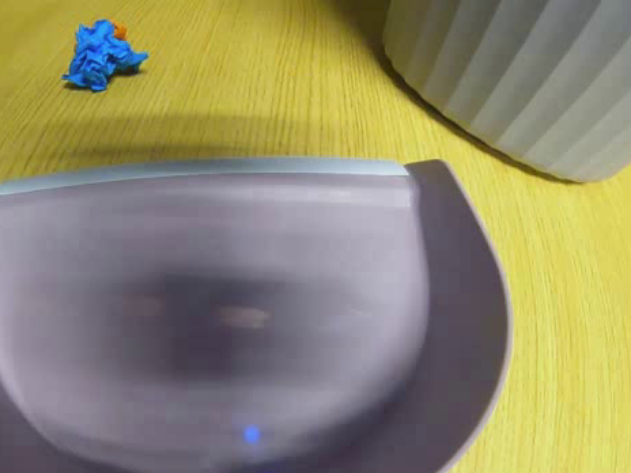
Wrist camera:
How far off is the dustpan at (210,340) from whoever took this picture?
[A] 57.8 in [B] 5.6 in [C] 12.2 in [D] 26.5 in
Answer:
B
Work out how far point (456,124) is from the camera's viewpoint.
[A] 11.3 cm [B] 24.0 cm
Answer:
B
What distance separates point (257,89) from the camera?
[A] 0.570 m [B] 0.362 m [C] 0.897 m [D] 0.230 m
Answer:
D
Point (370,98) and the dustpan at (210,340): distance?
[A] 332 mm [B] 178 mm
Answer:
B
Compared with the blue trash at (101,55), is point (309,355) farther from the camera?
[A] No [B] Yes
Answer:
A
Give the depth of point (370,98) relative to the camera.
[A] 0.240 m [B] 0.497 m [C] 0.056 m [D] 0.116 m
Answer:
A
